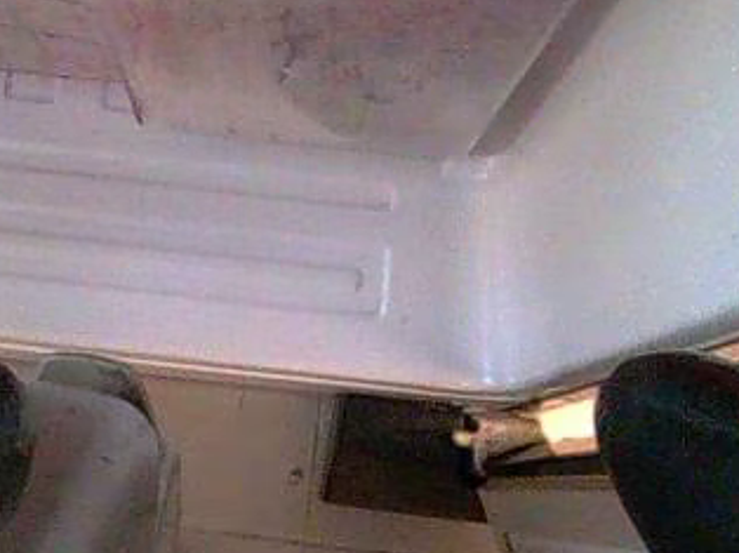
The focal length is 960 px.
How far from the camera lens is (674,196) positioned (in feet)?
0.94

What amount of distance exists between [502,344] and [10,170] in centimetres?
24.7

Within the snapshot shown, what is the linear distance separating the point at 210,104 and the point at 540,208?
154mm

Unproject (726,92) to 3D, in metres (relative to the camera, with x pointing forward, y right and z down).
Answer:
(0.248, 0.089, -0.046)

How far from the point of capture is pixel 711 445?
0.283ft

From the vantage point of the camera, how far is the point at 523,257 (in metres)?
0.43

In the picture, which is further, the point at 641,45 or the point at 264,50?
the point at 264,50

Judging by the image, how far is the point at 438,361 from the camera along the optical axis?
17.58 inches

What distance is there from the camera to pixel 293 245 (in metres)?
0.45

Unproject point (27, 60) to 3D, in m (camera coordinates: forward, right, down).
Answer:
(0.422, -0.155, -0.098)

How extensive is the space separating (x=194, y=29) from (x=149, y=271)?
13.0 cm

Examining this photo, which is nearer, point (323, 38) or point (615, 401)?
point (615, 401)

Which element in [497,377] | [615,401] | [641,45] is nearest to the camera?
[615,401]

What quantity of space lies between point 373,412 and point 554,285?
0.15 metres

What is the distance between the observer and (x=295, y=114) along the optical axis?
42.8 cm

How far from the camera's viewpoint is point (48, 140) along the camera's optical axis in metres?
0.45

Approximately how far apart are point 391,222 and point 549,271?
0.277 feet

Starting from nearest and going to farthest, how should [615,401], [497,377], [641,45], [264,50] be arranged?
[615,401], [641,45], [264,50], [497,377]

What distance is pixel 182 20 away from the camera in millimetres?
357

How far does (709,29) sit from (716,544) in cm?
19.8

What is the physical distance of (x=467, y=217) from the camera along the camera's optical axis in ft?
1.50

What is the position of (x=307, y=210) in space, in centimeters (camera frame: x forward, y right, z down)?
(45.4, -3.0, -3.1)

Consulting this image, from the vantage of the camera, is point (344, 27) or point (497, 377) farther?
point (497, 377)
